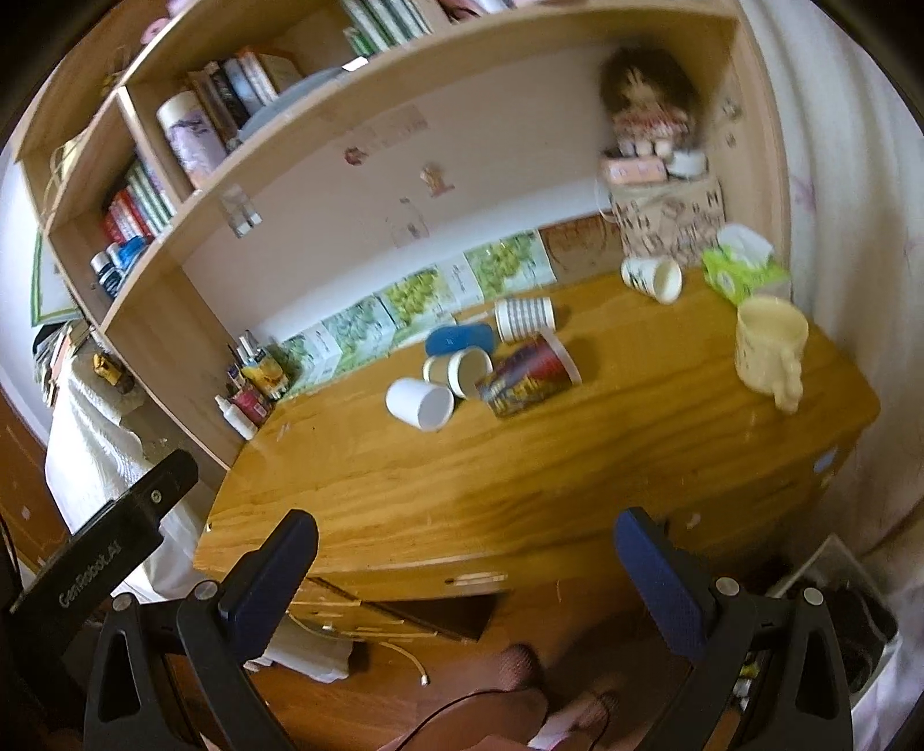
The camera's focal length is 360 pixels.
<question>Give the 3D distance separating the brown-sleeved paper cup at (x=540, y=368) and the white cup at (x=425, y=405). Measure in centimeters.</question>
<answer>15.7 cm.</answer>
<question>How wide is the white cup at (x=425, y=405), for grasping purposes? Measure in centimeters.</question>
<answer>6.2 cm.</answer>
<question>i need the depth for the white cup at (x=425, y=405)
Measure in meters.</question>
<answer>0.463 m.</answer>
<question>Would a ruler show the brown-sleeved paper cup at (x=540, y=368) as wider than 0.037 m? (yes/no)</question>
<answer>Yes.</answer>
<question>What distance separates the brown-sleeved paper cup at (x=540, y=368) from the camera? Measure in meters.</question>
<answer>0.400 m.</answer>
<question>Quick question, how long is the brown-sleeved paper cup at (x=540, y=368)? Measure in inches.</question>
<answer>4.4 in.</answer>
